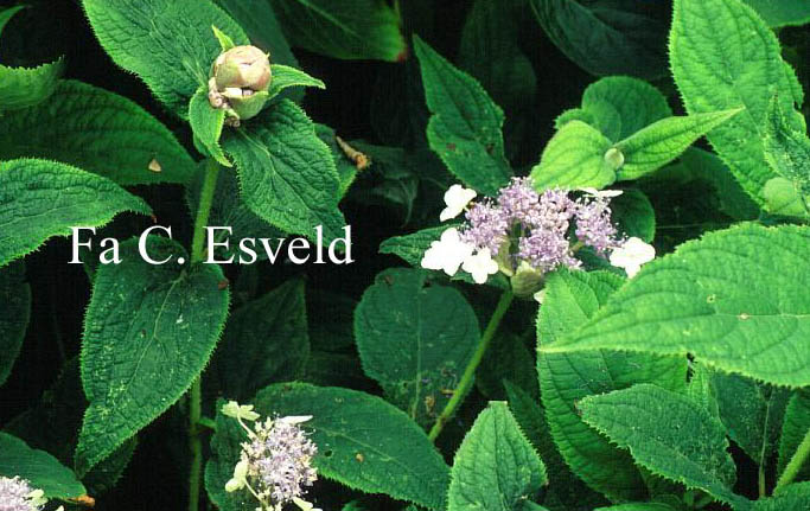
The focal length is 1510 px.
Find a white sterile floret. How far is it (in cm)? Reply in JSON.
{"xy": [447, 253], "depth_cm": 73.4}
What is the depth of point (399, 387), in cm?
83.8
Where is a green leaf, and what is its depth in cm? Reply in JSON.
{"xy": [145, 340], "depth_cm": 75.0}
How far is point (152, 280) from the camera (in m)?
0.774
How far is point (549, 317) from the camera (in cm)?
69.4
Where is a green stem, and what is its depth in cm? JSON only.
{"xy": [472, 365], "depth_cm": 78.2}
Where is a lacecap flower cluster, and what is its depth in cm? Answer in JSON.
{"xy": [530, 235], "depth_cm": 73.6}
